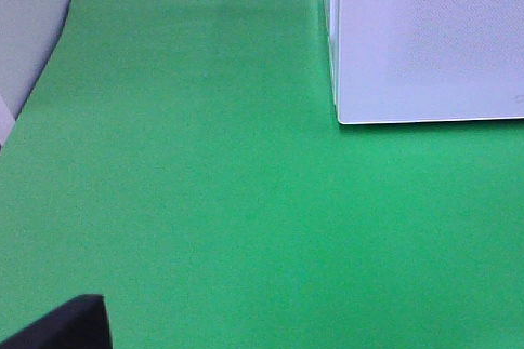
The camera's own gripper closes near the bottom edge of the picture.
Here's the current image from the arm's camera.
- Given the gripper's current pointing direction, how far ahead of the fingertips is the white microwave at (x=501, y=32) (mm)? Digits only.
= 377
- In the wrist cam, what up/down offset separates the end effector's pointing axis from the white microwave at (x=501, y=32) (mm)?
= up: 37
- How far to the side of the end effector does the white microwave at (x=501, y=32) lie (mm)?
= right: 157
